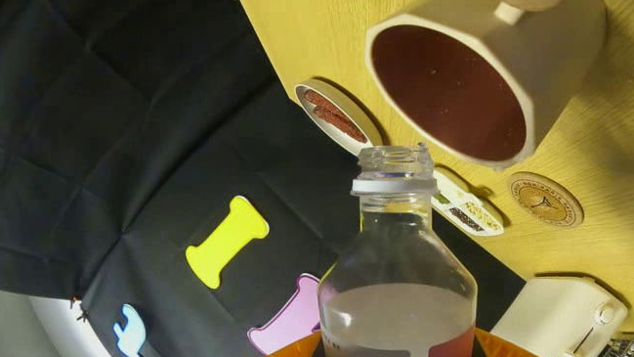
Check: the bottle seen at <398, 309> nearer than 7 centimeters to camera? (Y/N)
N
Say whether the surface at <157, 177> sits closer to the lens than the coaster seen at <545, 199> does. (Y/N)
N
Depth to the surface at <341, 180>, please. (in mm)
801 millimeters
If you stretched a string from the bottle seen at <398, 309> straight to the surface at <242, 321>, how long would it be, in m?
0.819 meters
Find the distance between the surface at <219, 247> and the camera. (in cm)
86.2 centimeters
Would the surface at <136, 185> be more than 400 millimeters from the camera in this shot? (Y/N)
Y
